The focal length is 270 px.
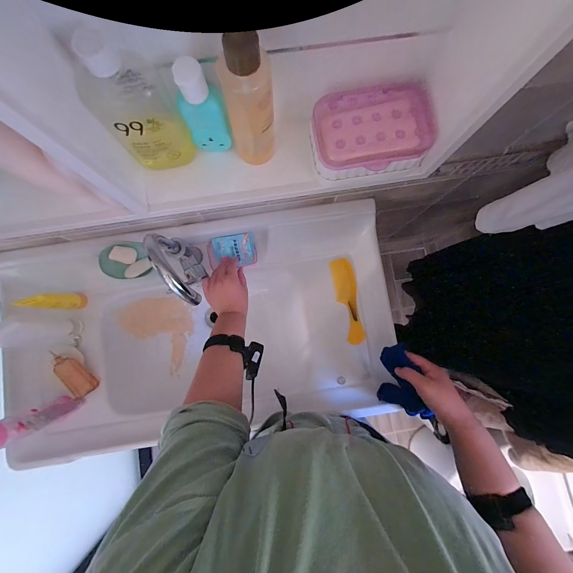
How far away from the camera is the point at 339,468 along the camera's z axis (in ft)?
0.90

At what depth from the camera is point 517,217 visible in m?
0.31

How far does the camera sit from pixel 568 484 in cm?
94.9

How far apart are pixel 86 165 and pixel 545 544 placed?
0.65 m

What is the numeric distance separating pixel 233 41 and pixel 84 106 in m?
0.13

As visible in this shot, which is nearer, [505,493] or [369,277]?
[505,493]

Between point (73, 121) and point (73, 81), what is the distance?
0.03 metres

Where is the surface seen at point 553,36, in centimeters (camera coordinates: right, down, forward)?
(16.0, -15.0, 16.1)

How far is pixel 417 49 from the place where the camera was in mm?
270

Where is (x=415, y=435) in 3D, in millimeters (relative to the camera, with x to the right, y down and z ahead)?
(650, 752, 1355)

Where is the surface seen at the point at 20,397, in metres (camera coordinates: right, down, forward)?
(-0.585, 0.243, 0.591)

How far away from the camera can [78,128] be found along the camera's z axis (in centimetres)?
20.4

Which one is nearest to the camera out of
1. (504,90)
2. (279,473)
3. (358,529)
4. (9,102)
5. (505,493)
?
(9,102)

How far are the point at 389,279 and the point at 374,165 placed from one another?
1.28 meters

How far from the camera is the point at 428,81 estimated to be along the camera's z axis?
10.69 inches

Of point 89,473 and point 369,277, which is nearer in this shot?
point 369,277

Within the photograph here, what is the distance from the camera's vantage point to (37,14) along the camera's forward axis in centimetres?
17.6

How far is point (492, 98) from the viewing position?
0.687 feet

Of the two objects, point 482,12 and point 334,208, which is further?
point 334,208

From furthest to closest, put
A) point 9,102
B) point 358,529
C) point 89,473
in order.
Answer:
point 89,473 > point 358,529 > point 9,102

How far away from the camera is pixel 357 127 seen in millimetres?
263

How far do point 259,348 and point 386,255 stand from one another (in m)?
1.11
